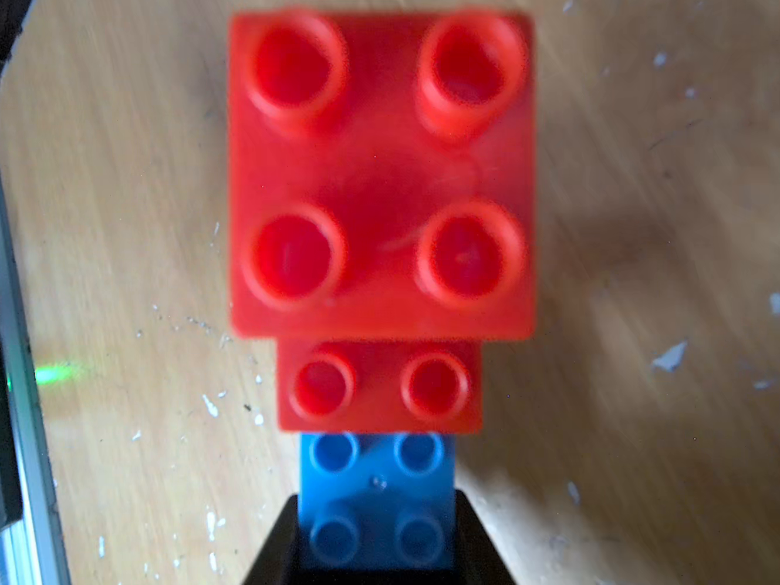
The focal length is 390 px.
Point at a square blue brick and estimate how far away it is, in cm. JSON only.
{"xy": [377, 482], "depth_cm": 7.4}
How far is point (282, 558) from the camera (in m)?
0.073
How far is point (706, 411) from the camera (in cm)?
8.5
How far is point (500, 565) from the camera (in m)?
0.069
